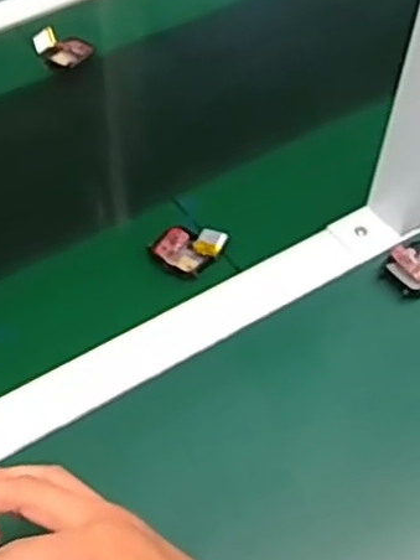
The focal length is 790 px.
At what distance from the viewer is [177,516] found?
1.603 feet

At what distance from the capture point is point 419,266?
0.586 meters

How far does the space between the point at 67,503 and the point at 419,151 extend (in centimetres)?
34.4

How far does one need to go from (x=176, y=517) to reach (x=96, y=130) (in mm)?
598

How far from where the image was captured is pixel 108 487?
1.615 ft

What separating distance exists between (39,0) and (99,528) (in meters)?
0.623

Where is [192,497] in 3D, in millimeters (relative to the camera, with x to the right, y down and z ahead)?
(-11, 136, 493)

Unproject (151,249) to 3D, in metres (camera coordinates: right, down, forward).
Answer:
(-0.045, -0.023, 0.600)

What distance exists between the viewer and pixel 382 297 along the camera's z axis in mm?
578

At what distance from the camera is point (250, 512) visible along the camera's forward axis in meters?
0.490

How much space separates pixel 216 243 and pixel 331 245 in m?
0.089

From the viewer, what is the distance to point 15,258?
0.896 meters

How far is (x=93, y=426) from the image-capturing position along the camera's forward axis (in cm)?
50.4

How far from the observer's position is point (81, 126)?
95.0cm

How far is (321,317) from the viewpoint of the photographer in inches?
21.92

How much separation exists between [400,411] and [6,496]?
26.0cm

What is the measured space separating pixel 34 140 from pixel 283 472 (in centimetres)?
52.7

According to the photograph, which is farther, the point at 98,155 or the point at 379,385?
the point at 98,155

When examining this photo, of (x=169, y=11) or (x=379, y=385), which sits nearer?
(x=379, y=385)

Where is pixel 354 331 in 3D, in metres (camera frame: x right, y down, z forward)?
(0.098, 0.035, 0.552)

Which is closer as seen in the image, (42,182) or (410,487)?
(410,487)
